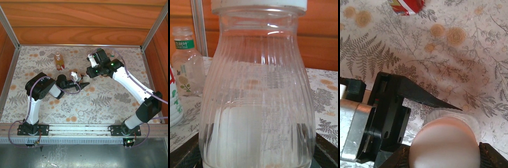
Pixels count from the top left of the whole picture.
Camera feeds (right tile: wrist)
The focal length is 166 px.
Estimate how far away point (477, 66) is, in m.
0.310
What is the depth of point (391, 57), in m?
0.341
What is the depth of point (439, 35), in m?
0.331
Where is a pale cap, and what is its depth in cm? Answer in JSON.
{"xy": [445, 154], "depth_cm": 8.8}
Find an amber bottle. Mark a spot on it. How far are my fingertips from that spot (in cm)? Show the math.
Where the fingertips would meet: pixel (444, 152), depth ~ 9.6 cm
Amber bottle: pixel (404, 1), depth ~ 30.2 cm
Forward = object depth - fingertip depth = 30.2 - 9.6 = 20.6 cm
Right of the fingertips ~ -6.9 cm
Down from the fingertips ~ -20.8 cm
Total distance = sqrt(forward**2 + right**2 + down**2) = sqrt(20.6**2 + (-6.9)**2 + (-20.8)**2) = 30.1 cm
